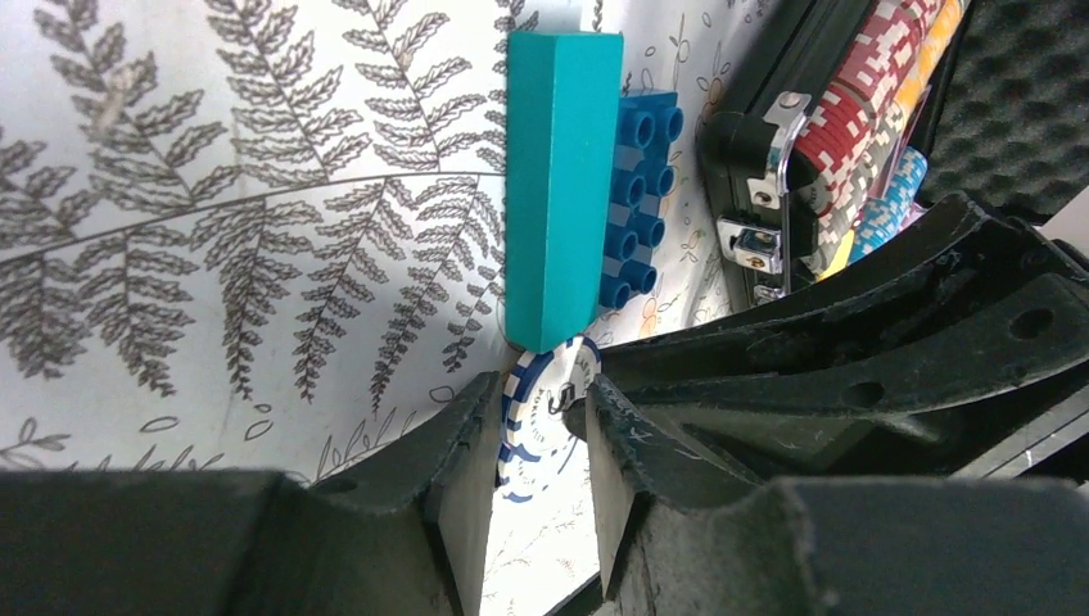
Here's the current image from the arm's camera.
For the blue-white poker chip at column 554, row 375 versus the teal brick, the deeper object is the blue-white poker chip.
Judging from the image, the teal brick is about 3.0 inches long.
